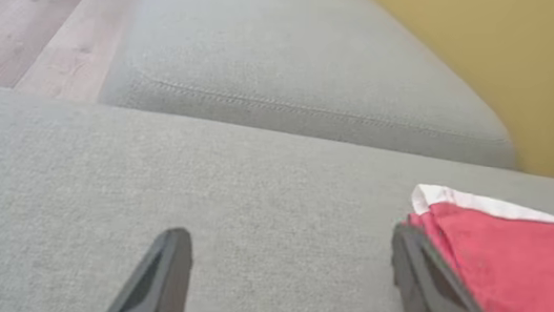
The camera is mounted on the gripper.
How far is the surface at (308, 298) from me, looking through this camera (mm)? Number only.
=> 261
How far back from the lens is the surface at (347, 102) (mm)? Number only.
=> 648
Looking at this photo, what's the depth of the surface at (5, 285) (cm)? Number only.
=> 23.1
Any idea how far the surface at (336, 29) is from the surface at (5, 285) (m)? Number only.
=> 0.695
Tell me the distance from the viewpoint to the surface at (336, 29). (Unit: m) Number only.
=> 0.837
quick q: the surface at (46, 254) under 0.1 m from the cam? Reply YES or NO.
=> NO.
